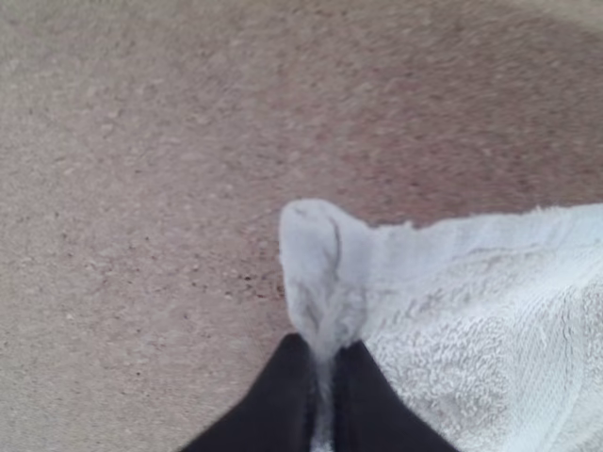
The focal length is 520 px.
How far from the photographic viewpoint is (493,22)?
105mm

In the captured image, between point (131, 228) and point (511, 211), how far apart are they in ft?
0.300

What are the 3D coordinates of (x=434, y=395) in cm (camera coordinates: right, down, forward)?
(3.0, 4.4, 13.4)

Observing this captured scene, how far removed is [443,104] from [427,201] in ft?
0.076

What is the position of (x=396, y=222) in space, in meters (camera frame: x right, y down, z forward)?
(0.016, -0.003, 0.120)

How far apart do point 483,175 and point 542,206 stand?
0.020 meters

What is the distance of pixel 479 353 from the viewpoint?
13.2 cm

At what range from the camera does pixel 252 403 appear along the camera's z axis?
0.071 meters

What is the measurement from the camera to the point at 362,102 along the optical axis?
0.109 meters

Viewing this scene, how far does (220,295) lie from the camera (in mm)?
120

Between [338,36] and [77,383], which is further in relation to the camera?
[77,383]

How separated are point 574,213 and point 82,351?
0.136 m

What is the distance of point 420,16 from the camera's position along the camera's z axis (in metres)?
0.103

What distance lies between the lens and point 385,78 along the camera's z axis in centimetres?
10.7

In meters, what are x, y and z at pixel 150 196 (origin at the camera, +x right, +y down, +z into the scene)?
(-0.039, -0.009, 0.110)

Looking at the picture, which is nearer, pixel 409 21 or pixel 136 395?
pixel 409 21

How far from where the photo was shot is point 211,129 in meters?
0.107

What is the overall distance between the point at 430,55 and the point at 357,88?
0.018 meters

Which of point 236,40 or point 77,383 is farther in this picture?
point 77,383

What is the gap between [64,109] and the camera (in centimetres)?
10.1
